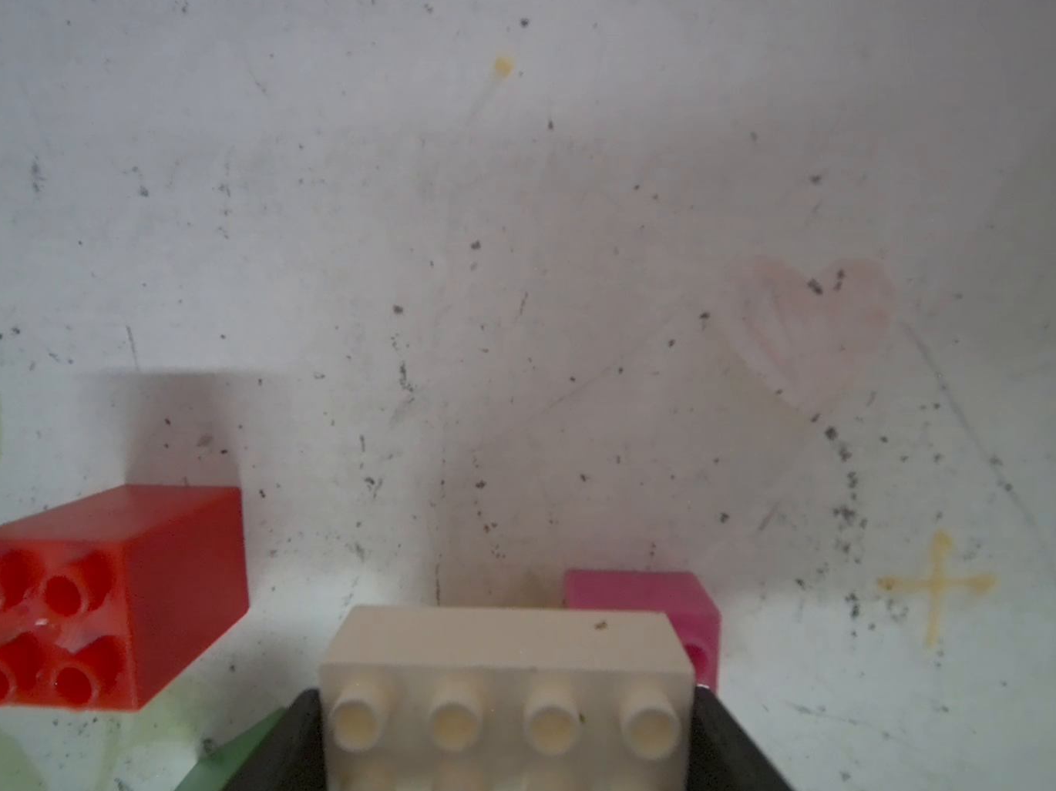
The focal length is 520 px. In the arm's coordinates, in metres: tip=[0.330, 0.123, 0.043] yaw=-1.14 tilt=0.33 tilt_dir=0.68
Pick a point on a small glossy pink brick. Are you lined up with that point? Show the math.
Small glossy pink brick: at (600, 590)
Where the gripper would land: (509, 711)
Gap right in the image ≈ 0.019 m
Gap up in the image ≈ 0.010 m
Image right, in the arm's axes = (cos(yaw), sin(yaw)) = (cos(-1.14), sin(-1.14)) = (0.418, -0.909)
Image up, in the arm's axes = (-sin(yaw), cos(yaw)) = (0.909, 0.418)
Move = gap right · image right + gap up · image up = 0.019 · (0.418, -0.909) + 0.010 · (0.909, 0.418) = (0.017, -0.013) m
New position = tip + move = (0.330, 0.123) + (0.017, -0.013) = (0.347, 0.110) m
Distance to move = √(0.017² + (-0.013)²) = 0.021 m
Lined up (within 0.02 m)? 0.021 ≥ 0.02, so no
